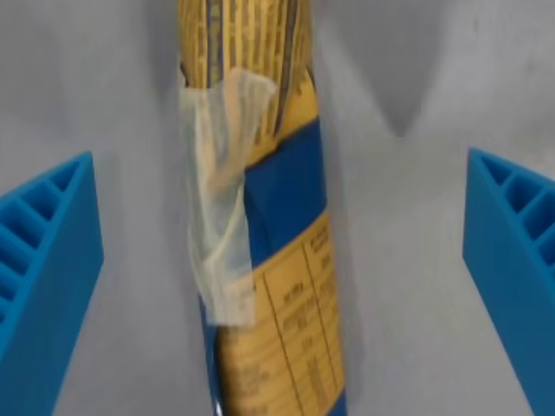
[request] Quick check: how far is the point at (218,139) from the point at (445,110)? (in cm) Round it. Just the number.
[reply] 6
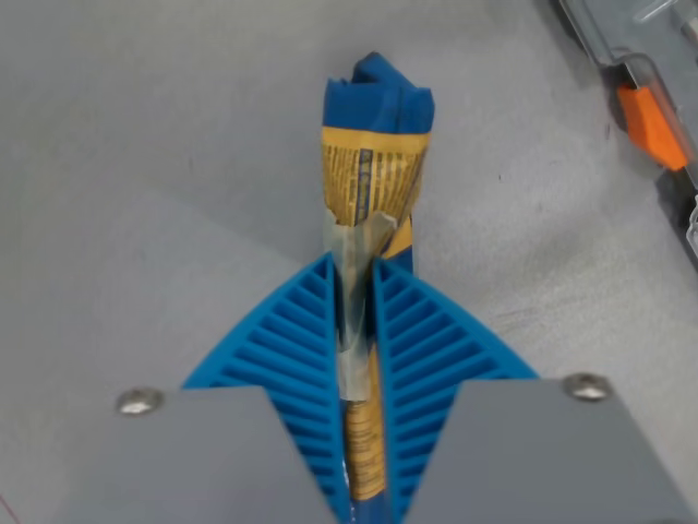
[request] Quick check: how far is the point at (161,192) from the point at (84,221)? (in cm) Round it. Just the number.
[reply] 3
